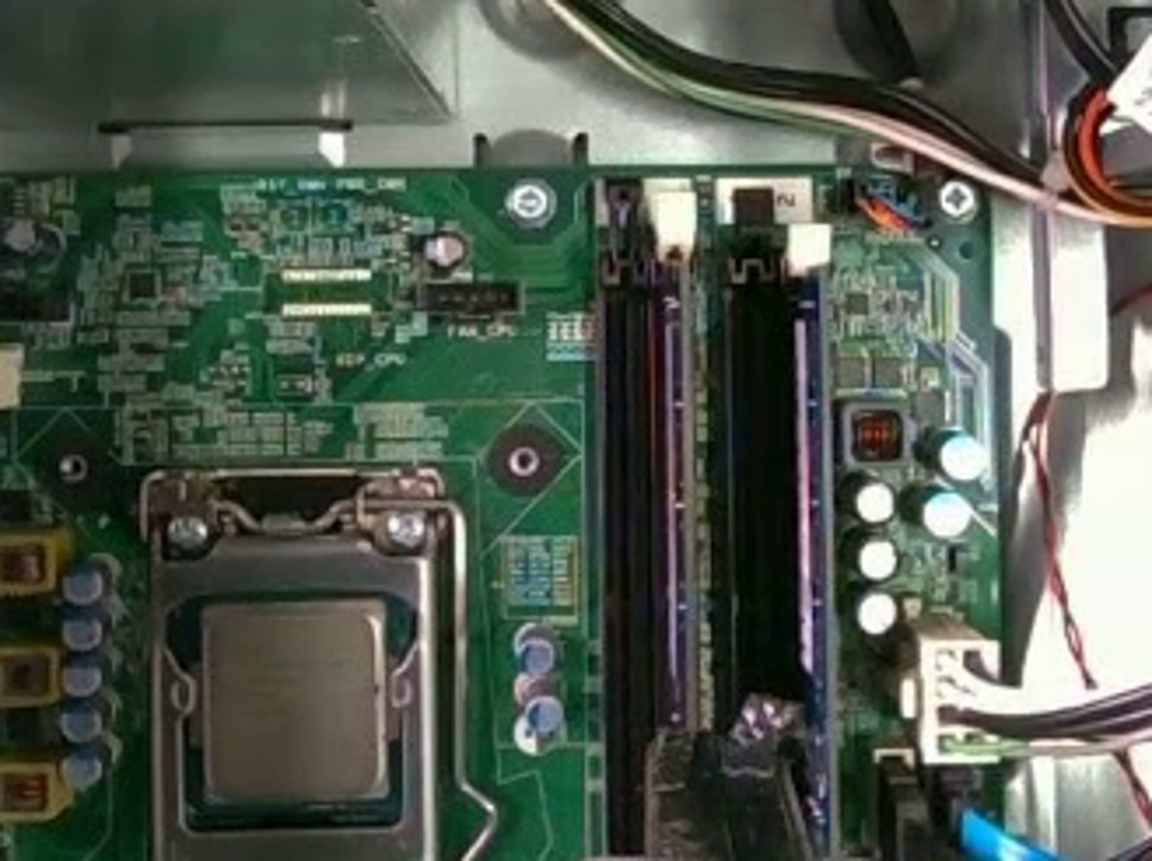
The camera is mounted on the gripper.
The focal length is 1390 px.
Operator: Quick check: the square metal processor at column 292, row 670 wider than 1.4 cm?
Robot: Yes.
Operator: Quick check: how far is the green motherboard at column 96, row 572 from the square metal processor at column 292, row 670 (centimeters)?
Robot: About 3.5 cm.
Operator: From this vantage point, how far off is the square metal processor at column 292, row 670 (centimeters)?
Robot: About 22.5 cm.
